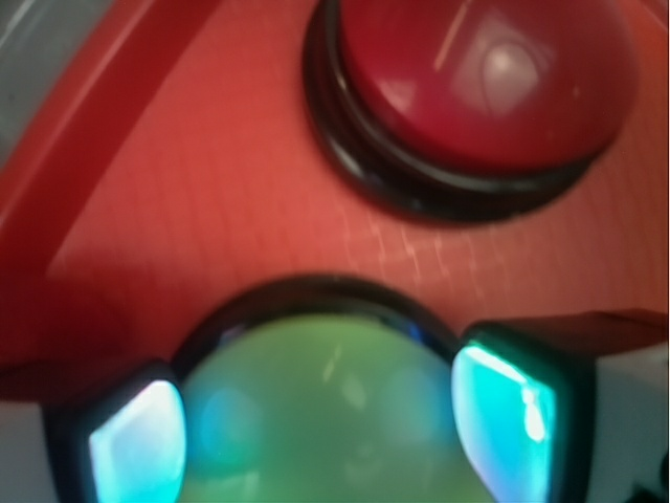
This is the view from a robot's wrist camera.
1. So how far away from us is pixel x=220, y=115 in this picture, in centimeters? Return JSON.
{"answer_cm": 9.3}
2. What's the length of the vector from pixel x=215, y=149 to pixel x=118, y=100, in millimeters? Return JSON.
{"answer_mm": 29}
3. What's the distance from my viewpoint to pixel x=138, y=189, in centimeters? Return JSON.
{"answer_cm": 9.3}
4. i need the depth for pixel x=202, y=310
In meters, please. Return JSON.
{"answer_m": 0.094}
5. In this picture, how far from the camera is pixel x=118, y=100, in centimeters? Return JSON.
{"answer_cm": 8.8}
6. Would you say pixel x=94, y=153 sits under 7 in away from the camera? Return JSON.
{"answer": true}
